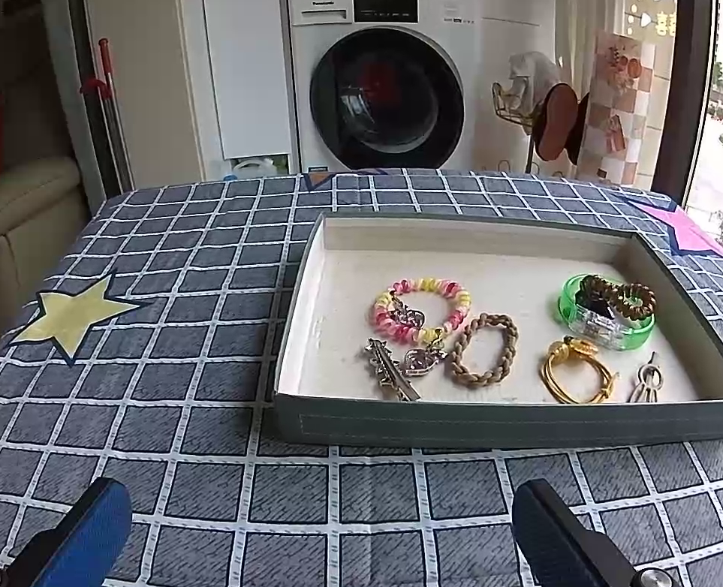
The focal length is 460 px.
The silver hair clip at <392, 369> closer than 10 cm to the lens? no
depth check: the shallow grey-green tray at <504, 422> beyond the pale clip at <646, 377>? no
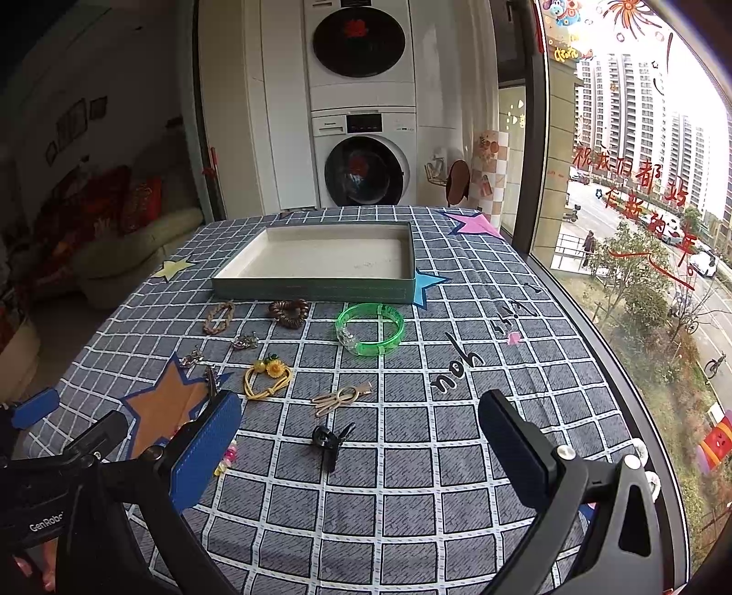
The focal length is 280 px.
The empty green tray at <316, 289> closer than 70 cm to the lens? yes
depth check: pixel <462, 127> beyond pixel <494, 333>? yes
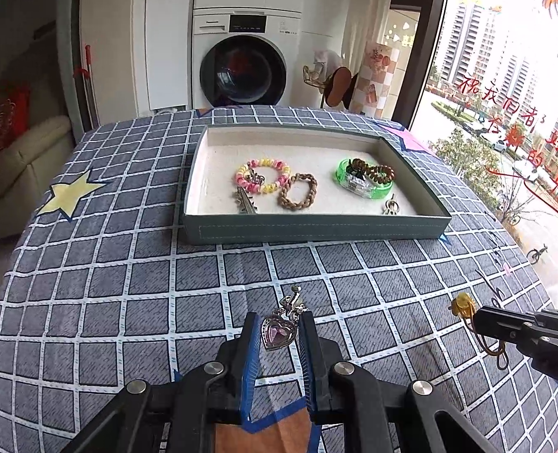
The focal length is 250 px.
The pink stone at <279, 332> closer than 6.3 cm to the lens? no
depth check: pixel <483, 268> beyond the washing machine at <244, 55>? no
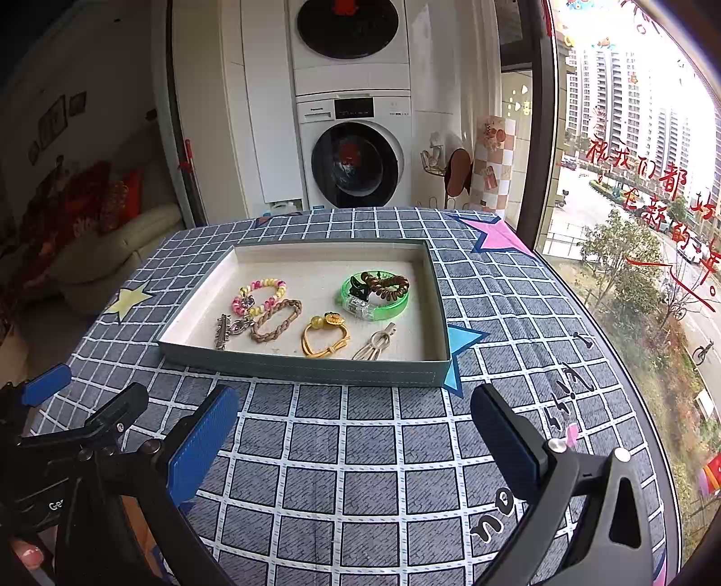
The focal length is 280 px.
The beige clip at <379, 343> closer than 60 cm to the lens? yes
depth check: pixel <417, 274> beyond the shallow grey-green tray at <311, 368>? yes
